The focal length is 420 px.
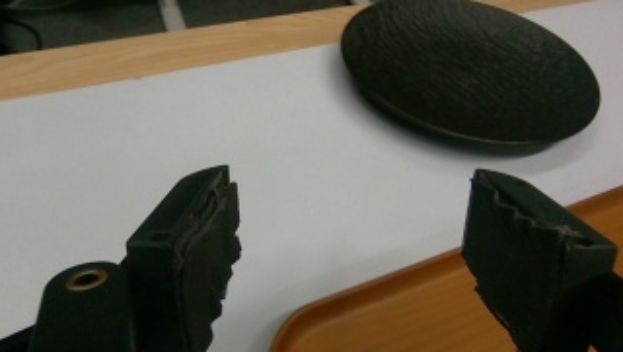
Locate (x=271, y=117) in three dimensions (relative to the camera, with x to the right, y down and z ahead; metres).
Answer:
(-0.029, -0.043, 0.312)

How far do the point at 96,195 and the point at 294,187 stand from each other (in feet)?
0.395

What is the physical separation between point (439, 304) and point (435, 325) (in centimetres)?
1.2

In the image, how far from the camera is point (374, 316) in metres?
0.210

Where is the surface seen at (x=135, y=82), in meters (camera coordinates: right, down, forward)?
(-0.137, -0.073, 0.328)

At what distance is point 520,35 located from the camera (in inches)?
15.26

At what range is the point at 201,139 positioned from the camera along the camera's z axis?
0.292 meters

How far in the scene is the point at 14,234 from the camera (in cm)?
23.0

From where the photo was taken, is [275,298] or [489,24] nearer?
[275,298]

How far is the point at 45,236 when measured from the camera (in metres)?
0.231

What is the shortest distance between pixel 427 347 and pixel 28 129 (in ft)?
0.944

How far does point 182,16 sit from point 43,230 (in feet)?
5.030

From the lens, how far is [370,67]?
33.7 centimetres

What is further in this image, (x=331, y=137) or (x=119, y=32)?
(x=119, y=32)

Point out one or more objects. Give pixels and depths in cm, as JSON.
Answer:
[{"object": "dish", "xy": [472, 67], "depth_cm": 36.2}]

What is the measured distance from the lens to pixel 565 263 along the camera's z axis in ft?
0.229

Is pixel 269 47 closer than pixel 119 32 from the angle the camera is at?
Yes

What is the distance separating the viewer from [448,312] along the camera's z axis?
0.215m
